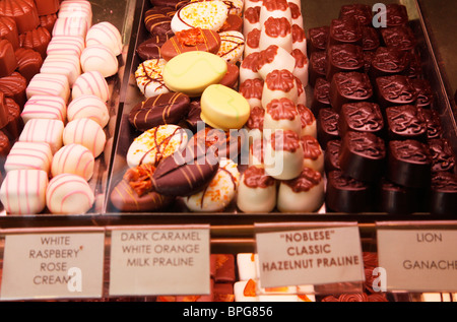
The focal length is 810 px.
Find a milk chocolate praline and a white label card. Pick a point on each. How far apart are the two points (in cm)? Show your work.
Milk chocolate praline: pixel (186, 171), depth ≈ 48.1 cm
White label card: pixel (310, 257), depth ≈ 45.4 cm
Difference in the image plane ≈ 8.6 cm
Depth difference = 48.1 - 45.4 = 2.7 cm
Distance = sqrt(difference in the image plane^2 + depth difference^2) = sqrt(8.6^2 + 2.7^2) = 9.0 cm
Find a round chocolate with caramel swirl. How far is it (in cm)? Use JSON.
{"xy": [159, 111], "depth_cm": 55.1}
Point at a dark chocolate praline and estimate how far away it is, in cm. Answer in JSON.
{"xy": [363, 155], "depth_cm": 47.7}
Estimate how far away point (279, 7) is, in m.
0.604
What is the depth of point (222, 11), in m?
0.627
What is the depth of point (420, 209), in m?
0.491
